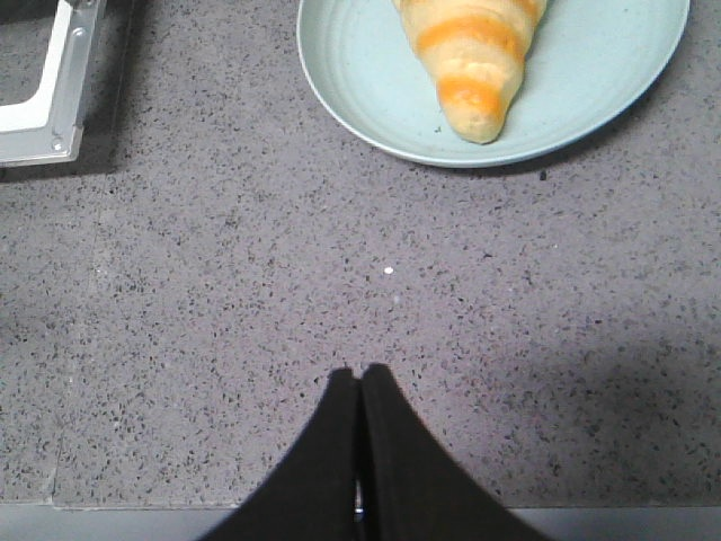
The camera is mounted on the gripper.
Query: camera view, up or down, to get the fingers pointed at the plate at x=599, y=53
Answer in a sentence.
Result: In this camera frame, the fingers aim at the plate once they move up.
Query: In the image from the wrist camera, what shift lines the gripper up on the bread? Round it. Answer in a sentence.
Result: Lining the jaws up with the bread requires a translation of 5 cm right and 7 cm up.
Query: Is the plate left or right of the robot hand? Answer in a sentence.
Result: To grasp the plate, the jaws have to slide right.
Query: Going 10 cm along the direction the fingers point: short of the plate still?
Result: yes
